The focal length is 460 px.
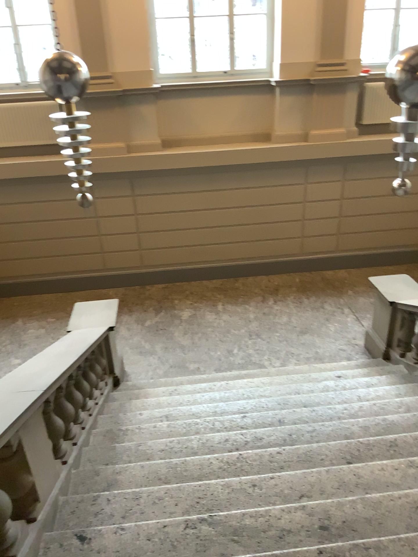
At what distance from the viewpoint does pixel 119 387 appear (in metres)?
4.93

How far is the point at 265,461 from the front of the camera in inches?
121

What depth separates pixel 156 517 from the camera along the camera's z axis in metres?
2.49

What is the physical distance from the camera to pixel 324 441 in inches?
130

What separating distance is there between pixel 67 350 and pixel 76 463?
0.81 meters

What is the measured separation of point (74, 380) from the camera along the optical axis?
11.5 feet

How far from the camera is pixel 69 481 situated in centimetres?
300

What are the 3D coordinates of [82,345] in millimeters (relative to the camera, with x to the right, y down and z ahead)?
(-1004, 589, 3705)

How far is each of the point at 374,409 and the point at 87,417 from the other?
2.42 metres

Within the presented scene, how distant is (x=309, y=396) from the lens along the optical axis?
4336mm

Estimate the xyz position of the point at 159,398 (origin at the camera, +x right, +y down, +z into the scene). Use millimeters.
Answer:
(-484, 1240, 4559)

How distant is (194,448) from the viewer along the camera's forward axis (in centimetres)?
339

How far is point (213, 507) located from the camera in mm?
2564

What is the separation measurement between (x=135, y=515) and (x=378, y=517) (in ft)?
4.22

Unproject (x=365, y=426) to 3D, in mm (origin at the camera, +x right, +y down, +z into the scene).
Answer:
(1197, 1170, 3514)
